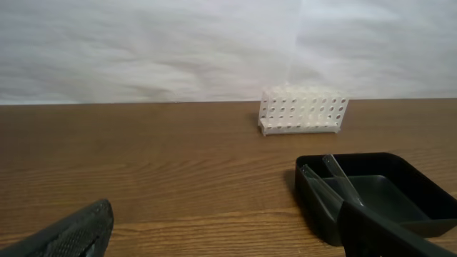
would 10 centimeters of forward travel leave the gripper short of the black tray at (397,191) Answer: Yes
Need to know: does aligning with the black tray require a leftward move of the jaws? Answer: No
